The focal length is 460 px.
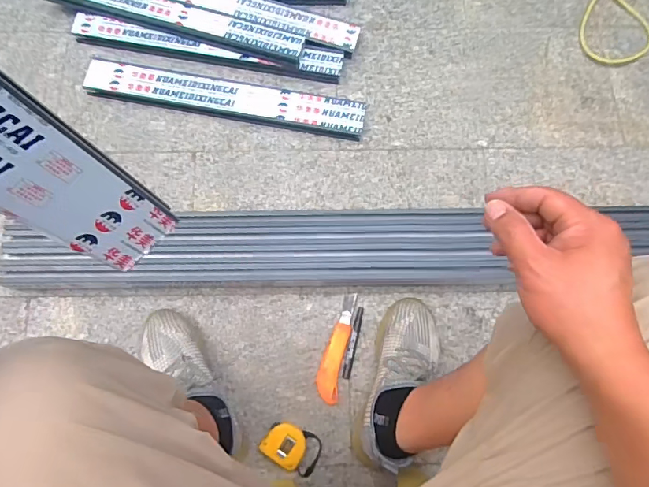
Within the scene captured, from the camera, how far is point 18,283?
817 millimetres

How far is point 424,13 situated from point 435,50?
0.105 meters

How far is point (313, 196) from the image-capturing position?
3.020ft

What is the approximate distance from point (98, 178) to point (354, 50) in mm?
786

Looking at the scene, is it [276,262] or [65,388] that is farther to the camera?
[276,262]

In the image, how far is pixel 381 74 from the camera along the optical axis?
3.334 feet

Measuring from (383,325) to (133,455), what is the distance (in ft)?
1.852

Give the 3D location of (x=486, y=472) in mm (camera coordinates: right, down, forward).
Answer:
(147, 210, 432)

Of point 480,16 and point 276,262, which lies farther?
point 480,16

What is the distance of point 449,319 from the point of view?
34.50 inches

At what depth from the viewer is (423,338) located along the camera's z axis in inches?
31.51

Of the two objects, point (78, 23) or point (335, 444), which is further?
point (78, 23)

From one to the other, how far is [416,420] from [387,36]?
2.676ft

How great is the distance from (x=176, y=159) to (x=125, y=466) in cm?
72.6

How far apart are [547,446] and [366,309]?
476 mm

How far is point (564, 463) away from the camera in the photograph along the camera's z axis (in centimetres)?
39.2

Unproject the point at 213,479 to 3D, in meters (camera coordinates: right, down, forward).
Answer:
(-0.090, 0.190, 0.365)

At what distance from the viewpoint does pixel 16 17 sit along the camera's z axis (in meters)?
1.002

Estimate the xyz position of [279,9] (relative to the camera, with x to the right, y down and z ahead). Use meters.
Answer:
(-0.098, -0.510, 0.997)

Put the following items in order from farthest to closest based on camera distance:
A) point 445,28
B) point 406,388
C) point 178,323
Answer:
point 445,28 > point 178,323 > point 406,388

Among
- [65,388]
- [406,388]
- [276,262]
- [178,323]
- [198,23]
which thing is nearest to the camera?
[65,388]

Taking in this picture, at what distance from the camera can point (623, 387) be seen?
324 mm

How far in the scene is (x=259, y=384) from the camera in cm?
81.5
